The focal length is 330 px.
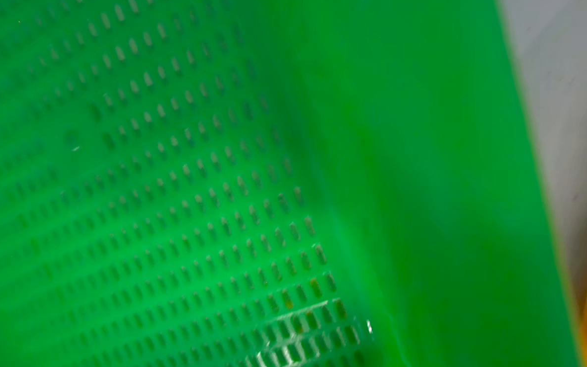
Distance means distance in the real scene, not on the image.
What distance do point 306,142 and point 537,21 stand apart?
0.284 ft

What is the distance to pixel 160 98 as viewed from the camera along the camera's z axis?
149mm

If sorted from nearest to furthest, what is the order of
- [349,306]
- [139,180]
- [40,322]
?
[349,306]
[139,180]
[40,322]

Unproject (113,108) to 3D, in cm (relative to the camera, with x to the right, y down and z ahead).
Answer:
(-7.3, -2.7, 15.5)

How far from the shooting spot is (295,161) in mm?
136

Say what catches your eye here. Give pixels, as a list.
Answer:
- green basket (440,174)

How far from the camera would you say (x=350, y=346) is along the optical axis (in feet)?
0.453

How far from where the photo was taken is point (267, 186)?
0.461ft

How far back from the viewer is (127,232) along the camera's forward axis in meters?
0.162

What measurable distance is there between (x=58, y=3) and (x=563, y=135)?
194 millimetres

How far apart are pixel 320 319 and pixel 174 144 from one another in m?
0.092

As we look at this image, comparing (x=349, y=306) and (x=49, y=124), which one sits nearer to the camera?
(x=349, y=306)

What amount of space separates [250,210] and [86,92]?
8.1 centimetres

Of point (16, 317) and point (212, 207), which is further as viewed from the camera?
point (16, 317)

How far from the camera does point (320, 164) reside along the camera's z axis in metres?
0.133

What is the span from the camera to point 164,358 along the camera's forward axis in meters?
0.165

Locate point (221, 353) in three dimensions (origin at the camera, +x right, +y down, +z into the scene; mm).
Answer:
(-34, 77, 157)

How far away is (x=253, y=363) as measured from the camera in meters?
0.152
